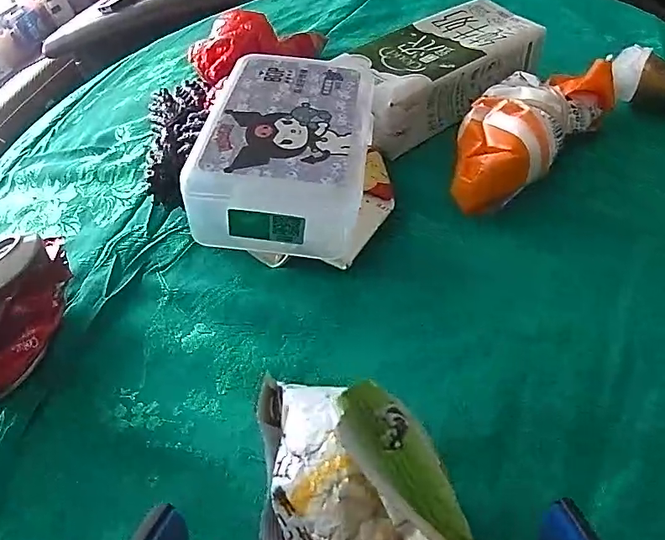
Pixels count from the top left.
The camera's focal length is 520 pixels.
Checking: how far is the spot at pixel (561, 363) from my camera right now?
6.0 inches
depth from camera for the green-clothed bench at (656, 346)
5.8 inches
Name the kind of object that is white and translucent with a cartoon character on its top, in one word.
Box
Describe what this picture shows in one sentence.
A green cloth-covered surface holds a plastic box with a cartoon character on it, a white and green carton, a crushed red can and several crumpled wrappers or bags, with two blue gripper tips at the bottom edge.
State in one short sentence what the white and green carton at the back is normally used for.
It is normally used to hold a drink such as milk.
